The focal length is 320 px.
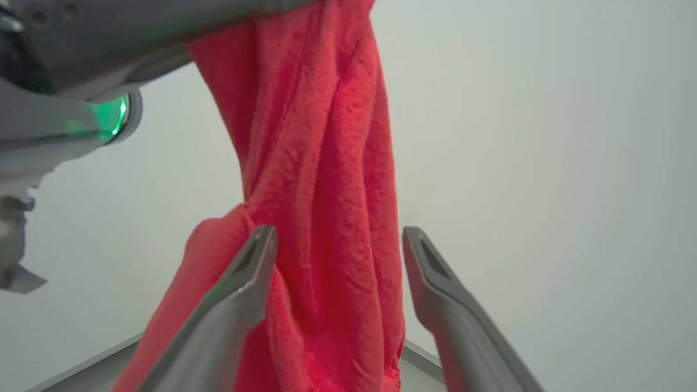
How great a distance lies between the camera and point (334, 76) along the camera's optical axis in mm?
109

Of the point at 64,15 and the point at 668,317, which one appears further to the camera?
the point at 668,317

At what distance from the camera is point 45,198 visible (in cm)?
42.5

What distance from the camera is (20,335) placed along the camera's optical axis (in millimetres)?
443

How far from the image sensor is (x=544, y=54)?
0.48 metres

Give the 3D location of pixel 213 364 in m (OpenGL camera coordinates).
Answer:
(-0.028, -0.035, -0.063)

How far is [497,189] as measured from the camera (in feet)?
1.82

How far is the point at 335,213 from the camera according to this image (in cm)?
11.3

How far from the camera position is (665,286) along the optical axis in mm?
460

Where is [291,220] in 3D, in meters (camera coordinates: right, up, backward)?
(-0.020, -0.009, -0.111)

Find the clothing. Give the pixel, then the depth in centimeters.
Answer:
(328, 170), 11.2 centimeters

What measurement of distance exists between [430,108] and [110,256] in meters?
0.63

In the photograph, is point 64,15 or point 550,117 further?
point 550,117

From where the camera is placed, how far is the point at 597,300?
509 mm

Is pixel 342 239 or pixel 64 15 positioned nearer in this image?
pixel 64 15

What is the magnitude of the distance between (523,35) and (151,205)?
2.235 ft

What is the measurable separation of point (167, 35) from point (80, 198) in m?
0.54

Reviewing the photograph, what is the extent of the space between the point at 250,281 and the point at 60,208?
1.802 ft
